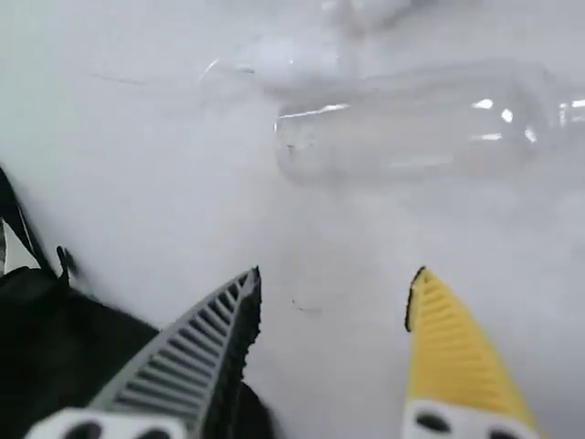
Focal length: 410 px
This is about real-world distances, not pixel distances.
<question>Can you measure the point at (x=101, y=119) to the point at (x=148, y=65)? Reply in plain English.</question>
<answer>Around 7.4 cm.</answer>
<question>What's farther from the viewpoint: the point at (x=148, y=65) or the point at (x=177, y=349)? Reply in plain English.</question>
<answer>The point at (x=148, y=65), it's more distant.</answer>
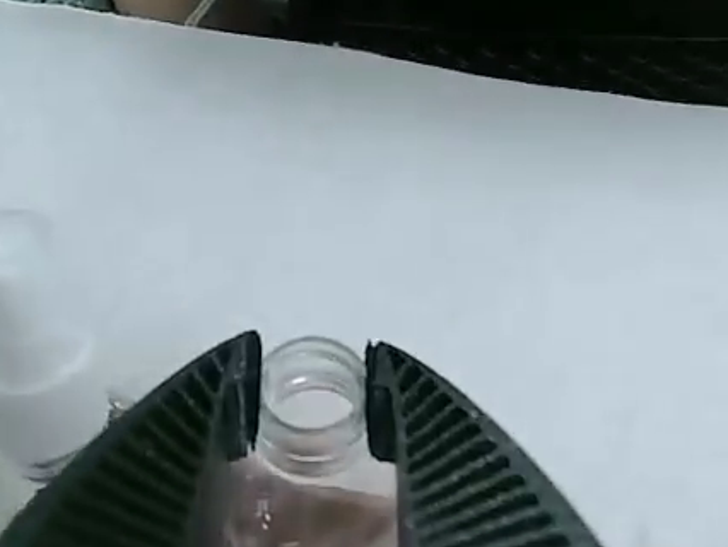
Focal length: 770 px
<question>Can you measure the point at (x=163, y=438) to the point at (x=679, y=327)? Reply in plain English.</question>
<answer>Around 26.8 cm.</answer>
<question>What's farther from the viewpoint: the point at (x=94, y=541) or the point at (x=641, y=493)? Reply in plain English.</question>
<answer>The point at (x=641, y=493), it's more distant.</answer>
